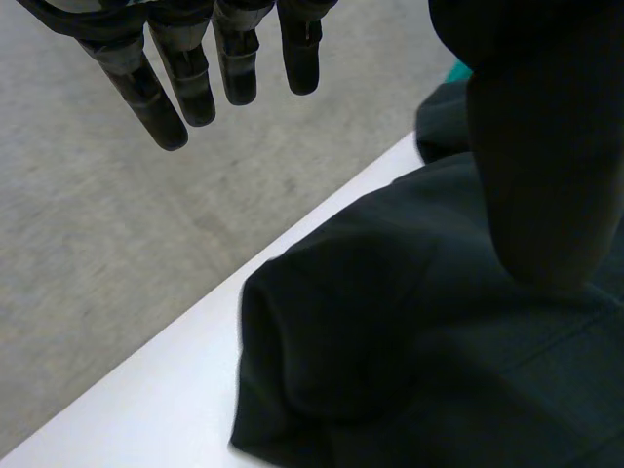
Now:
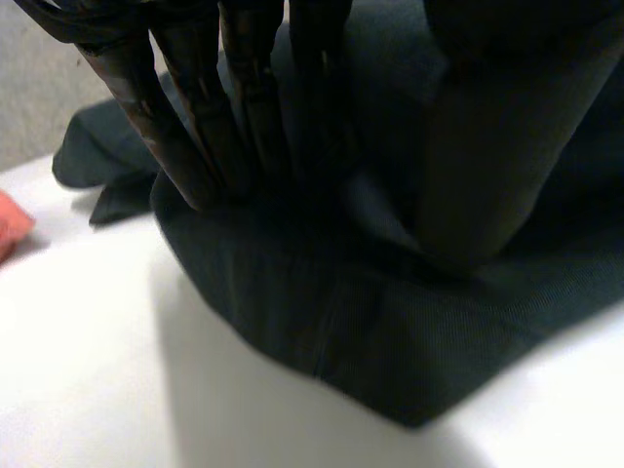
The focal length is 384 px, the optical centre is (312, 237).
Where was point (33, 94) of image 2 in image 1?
[40, 363]
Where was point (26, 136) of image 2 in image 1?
[37, 404]
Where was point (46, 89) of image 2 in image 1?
[51, 354]
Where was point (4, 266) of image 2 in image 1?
out of view
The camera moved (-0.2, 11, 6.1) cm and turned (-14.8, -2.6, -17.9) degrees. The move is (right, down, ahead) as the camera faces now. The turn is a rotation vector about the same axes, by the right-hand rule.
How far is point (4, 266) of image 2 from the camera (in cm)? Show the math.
Same point in image 1: out of view, so can't triangulate
Depth ≈ 23.8 cm
